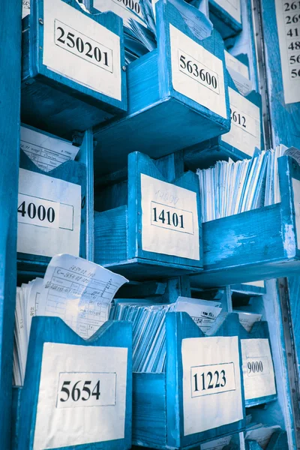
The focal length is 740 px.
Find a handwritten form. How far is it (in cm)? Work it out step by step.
Location: (78, 293)
Opposite edges: (46, 273), (109, 312)
Apparent size = √((109 - 46)² + (312 - 273)²) = 74 px
Real size ≈ 9.2 cm
Distance from the camera = focal length × real size / apparent size = 740 × 9.2 / 74 = 92.0 cm
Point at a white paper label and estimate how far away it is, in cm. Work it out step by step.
Location: (81, 417)
Opposite edges: (59, 447), (99, 347)
Apparent size = √((99 - 59)² + (447 - 347)²) = 108 px
Real size ≈ 12.8 cm
Distance from the camera = focal length × real size / apparent size = 740 × 12.8 / 108 = 87.7 cm
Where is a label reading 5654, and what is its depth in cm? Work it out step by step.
Location: (86, 389)
Opposite edges: (58, 391), (115, 388)
Apparent size = √((115 - 58)² + (391 - 388)²) = 57 px
Real size ≈ 6.9 cm
Distance from the camera = focal length × real size / apparent size = 740 × 6.9 / 57 = 89.6 cm
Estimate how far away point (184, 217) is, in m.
1.15
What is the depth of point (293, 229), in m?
1.05
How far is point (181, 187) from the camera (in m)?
1.15
